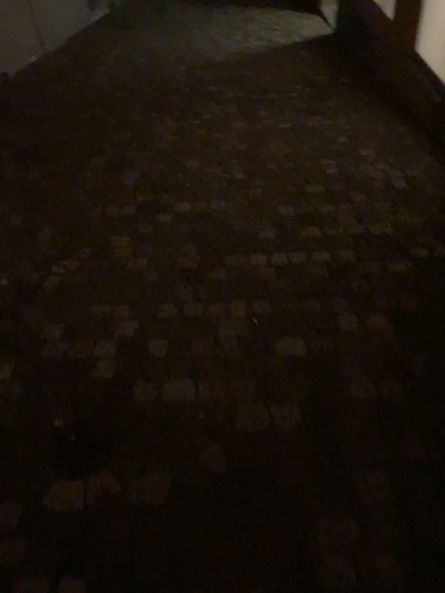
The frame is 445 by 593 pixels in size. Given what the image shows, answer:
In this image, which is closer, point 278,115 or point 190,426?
point 190,426

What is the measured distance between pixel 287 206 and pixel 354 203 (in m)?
0.32

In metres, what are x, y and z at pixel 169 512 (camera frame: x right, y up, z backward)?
(-0.13, -0.56, -1.23)

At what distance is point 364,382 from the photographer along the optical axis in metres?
1.49

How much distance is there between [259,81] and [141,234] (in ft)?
8.69

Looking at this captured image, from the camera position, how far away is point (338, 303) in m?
1.79

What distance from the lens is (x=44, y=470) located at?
4.45ft

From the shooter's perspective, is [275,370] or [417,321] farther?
[417,321]

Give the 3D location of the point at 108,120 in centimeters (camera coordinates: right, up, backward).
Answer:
(-83, 125, -361)

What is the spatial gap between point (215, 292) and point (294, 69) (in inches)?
138

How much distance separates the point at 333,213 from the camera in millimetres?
2293

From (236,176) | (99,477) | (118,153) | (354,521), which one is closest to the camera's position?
(354,521)

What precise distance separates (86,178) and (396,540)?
8.02 feet

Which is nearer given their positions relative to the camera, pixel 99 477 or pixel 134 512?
pixel 134 512

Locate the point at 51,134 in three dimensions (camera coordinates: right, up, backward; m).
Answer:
(-1.19, 1.09, -3.42)

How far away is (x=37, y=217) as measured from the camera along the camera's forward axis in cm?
250

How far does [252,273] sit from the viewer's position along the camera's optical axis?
199cm

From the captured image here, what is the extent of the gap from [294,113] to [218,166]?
1005mm

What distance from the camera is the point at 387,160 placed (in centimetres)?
278

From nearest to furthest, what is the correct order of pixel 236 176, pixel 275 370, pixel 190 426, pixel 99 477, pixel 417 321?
pixel 99 477, pixel 190 426, pixel 275 370, pixel 417 321, pixel 236 176

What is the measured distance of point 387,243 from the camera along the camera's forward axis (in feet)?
6.77

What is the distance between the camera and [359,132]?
3.13 meters

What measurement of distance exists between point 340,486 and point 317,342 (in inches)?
20.4
